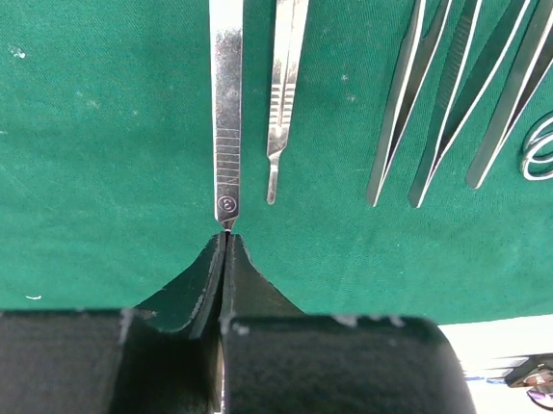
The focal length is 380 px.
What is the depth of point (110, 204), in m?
0.18
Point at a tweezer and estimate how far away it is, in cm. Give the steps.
Pixel: (535, 55)
Opposite edges: (506, 80), (534, 91)
Apparent size = √((534 - 506)² + (91 - 80)²) = 30 px
Real size ≈ 1.2 cm
Depth = focal length × real size / apparent size = 380 × 1.2 / 30 = 15.2 cm
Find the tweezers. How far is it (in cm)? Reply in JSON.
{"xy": [416, 53], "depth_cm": 14.3}
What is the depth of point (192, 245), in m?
0.21
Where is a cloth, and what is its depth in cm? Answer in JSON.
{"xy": [74, 129], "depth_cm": 15.4}
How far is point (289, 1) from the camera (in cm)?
12.7
